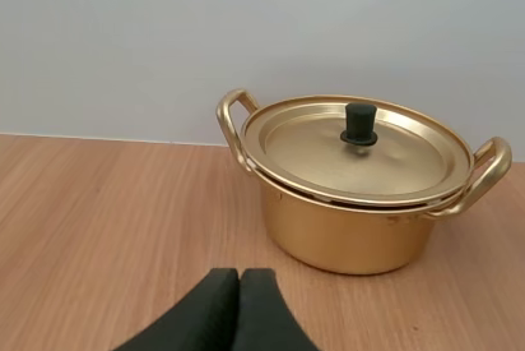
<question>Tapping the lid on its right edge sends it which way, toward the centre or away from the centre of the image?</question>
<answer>toward the centre</answer>
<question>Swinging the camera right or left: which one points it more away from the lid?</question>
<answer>left</answer>
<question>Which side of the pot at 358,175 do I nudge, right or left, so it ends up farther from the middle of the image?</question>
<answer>left</answer>
